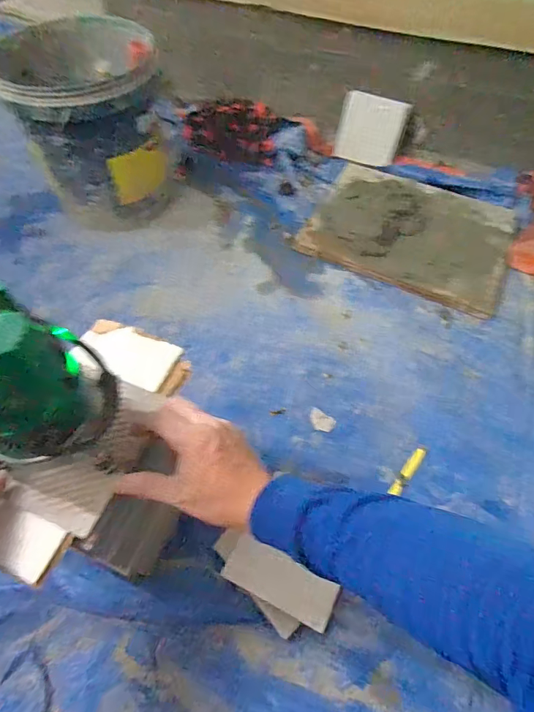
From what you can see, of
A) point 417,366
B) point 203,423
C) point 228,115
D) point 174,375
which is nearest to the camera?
point 203,423

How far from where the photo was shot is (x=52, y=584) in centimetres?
56.2

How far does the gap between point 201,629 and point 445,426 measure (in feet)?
1.582

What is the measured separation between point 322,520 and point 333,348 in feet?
1.050

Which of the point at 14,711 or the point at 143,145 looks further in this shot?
the point at 143,145

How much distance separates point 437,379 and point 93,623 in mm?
645

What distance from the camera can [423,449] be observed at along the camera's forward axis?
0.702 m

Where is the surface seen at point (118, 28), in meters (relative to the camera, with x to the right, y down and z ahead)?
(-0.297, -0.653, 0.858)

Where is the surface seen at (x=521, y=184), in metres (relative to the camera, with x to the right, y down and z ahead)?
(0.608, -0.409, 1.027)

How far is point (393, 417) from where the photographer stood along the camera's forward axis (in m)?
0.730

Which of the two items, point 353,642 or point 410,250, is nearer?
point 353,642

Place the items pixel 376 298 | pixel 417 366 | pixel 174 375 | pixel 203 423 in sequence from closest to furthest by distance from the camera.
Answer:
1. pixel 203 423
2. pixel 174 375
3. pixel 417 366
4. pixel 376 298

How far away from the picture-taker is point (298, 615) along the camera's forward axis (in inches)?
22.23

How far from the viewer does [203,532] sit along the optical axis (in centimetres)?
61.0

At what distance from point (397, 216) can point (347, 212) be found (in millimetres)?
110

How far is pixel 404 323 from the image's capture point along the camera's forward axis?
32.19 inches

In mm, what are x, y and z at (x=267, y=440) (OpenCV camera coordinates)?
(1, 138, 701)

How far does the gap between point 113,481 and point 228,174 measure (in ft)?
3.045

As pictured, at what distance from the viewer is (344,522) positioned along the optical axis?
0.630m

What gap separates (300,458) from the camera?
68.5 cm

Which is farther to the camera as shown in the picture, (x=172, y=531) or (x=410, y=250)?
(x=410, y=250)

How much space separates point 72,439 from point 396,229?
81.6 cm

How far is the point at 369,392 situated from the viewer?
75.3 cm
